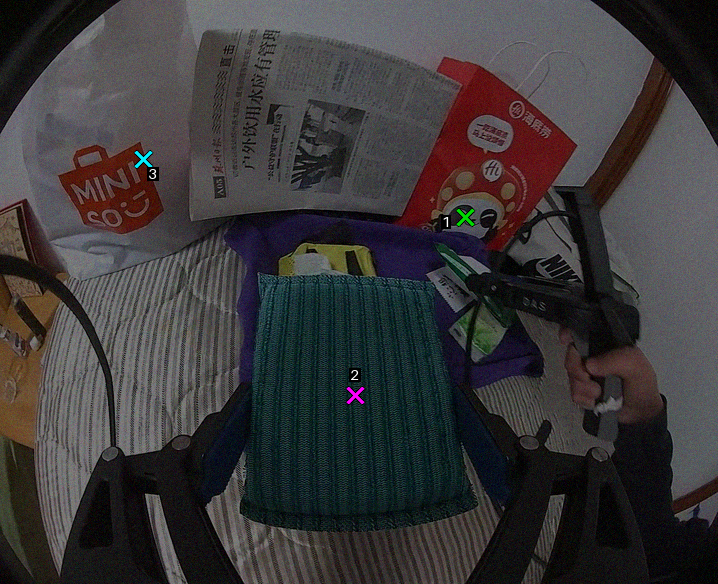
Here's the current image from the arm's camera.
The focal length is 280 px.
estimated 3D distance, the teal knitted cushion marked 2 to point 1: 0.351 metres
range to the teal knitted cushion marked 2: 0.102 metres
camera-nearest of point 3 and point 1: Point 3
